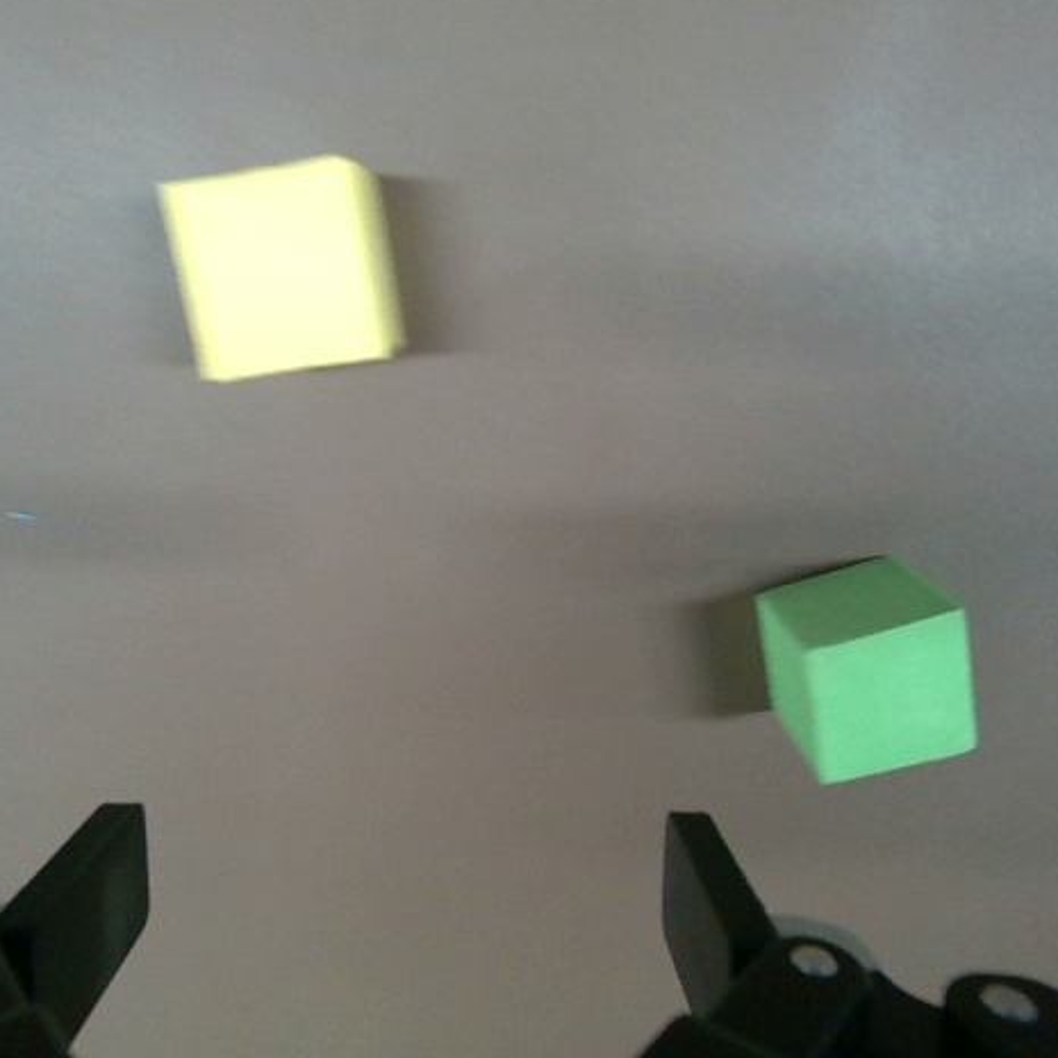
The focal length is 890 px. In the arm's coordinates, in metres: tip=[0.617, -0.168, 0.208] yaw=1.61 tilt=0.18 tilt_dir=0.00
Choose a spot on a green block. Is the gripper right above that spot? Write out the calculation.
Green block: at (868, 654)
Going straight down, the gripper lands at: (440, 534)
Gap right in the image: about 0.158 m
Gap up in the image: about -0.030 m
Image right, in the arm's axes = (cos(yaw), sin(yaw)) = (cos(1.61), sin(1.61)) = (-0.039, 0.999)
Image up, in the arm's axes = (-sin(yaw), cos(yaw)) = (-0.999, -0.039)
Move = gap right * image right + gap up * image up = 0.158 * (-0.039, 0.999) + (-0.030) * (-0.999, -0.039) = (0.024, 0.159) m
New position = tip + move = (0.617, -0.168) + (0.024, 0.159) = (0.641, -0.009) m
Distance to move = sqrt(0.024^2 + 0.159^2) = 0.161 m
Lined up (within 0.02 m)? 0.161 >= 0.02, so no
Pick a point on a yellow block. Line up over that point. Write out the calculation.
Yellow block: at (280, 249)
Going straight down, the gripper lands at: (440, 534)
Gap right in the image: about -0.047 m
Gap up in the image: about 0.114 m
Image right, in the arm's axes = (cos(yaw), sin(yaw)) = (cos(1.61), sin(1.61)) = (-0.039, 0.999)
Image up, in the arm's axes = (-sin(yaw), cos(yaw)) = (-0.999, -0.039)
Move = gap right * image right + gap up * image up = -0.047 * (-0.039, 0.999) + 0.114 * (-0.999, -0.039) = (-0.112, -0.051) m
New position = tip + move = (0.617, -0.168) + (-0.112, -0.051) = (0.505, -0.219) m
Distance to move = sqrt((-0.112)^2 + (-0.051)^2) = 0.123 m
Lined up to begin with (within 0.02 m)? 0.123 >= 0.02, so no
